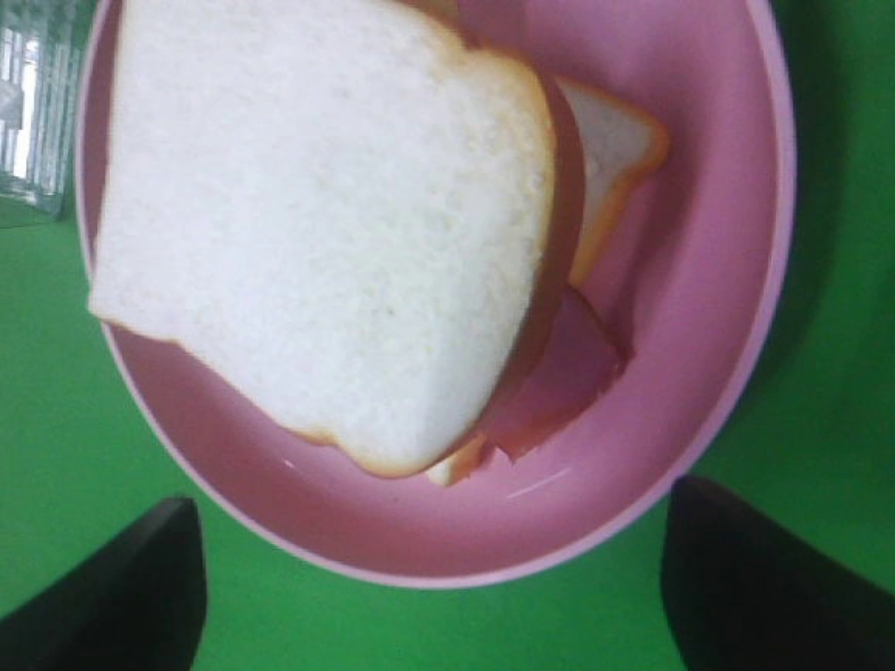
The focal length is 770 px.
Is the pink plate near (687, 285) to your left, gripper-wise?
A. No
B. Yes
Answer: A.
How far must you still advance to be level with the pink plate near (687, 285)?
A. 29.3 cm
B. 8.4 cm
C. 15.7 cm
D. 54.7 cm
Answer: B.
